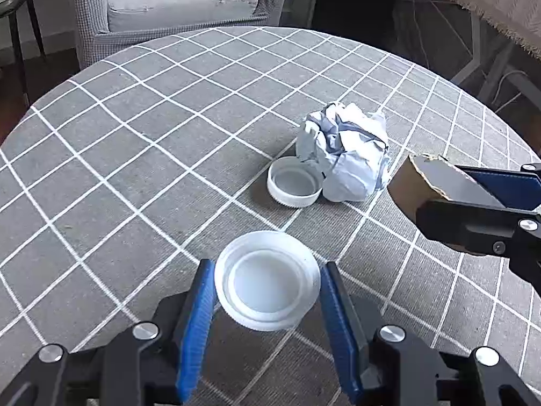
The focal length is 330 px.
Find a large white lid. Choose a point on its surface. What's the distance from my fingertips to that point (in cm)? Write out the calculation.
Where the fingertips would meet: pixel (266, 272), depth ≈ 13.1 cm
Large white lid: pixel (266, 287), depth ≈ 11.8 cm
Forward = object depth − fingertip depth = 11.8 − 13.1 = -1.3 cm
Right of the fingertips ≈ 0.0 cm
Down from the fingertips ≈ 0.3 cm
Distance = √(forward² + right² + down²) = √((-1.3)² + 0.0² + 0.3²) = 1.3 cm
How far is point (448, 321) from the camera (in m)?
0.142
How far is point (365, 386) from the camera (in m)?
0.066
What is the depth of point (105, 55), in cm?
83.3
